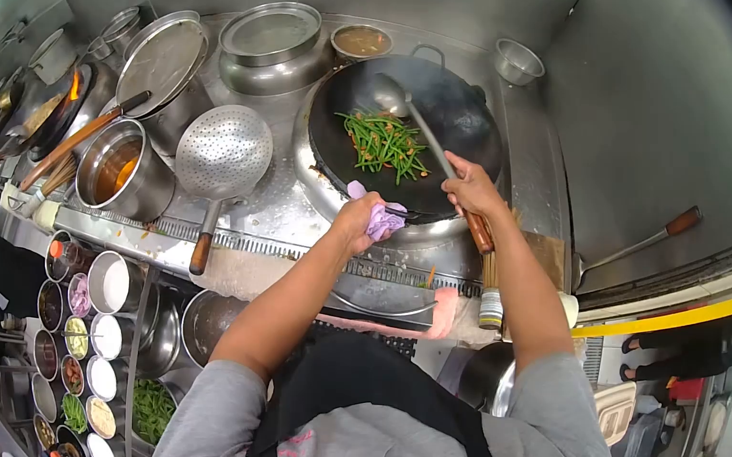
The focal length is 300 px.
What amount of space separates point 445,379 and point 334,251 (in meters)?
1.031

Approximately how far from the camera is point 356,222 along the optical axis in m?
0.448

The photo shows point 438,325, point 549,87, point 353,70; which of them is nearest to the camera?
point 438,325

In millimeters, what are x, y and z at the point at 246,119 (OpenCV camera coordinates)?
(-299, -284, 670)

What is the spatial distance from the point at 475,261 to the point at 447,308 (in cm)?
18.2

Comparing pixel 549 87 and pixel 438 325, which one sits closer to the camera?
pixel 438 325

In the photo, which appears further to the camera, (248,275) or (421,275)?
(421,275)

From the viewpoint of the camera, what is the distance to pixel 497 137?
2.097 ft

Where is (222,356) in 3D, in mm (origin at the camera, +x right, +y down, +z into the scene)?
(-176, 156, 305)

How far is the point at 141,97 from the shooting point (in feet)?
1.711

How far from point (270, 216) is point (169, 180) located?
0.306m

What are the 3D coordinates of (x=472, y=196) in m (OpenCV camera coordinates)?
(0.172, -0.053, 0.455)

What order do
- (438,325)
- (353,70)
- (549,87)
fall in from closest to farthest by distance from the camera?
(438,325) → (353,70) → (549,87)

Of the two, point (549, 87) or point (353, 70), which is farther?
point (549, 87)

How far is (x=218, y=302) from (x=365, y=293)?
0.513m

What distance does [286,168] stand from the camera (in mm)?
721

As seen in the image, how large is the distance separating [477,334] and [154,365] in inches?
38.86

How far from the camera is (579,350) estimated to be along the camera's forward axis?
122.4 cm

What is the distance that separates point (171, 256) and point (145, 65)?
0.534 metres

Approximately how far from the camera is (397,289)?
602mm

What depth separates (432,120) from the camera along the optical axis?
2.428ft

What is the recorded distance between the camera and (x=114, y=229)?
1.861 ft

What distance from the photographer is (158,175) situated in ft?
1.922
